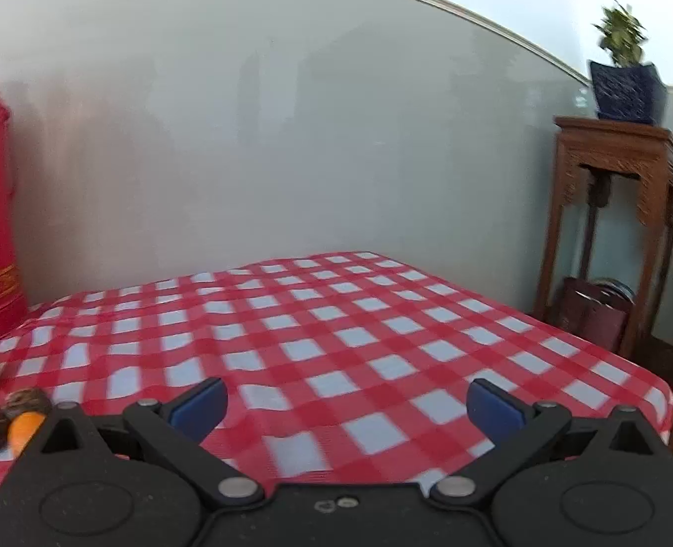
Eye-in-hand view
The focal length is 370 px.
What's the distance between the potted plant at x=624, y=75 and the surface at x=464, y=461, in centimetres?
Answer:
92.8 cm
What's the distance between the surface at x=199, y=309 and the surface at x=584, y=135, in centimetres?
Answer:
86.9 cm
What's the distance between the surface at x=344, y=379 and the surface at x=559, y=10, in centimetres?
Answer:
129.8 cm
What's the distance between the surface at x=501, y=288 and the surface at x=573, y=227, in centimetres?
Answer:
38.4 cm
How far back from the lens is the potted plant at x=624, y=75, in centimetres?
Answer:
58.0 cm
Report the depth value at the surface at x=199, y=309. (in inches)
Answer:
16.1 in
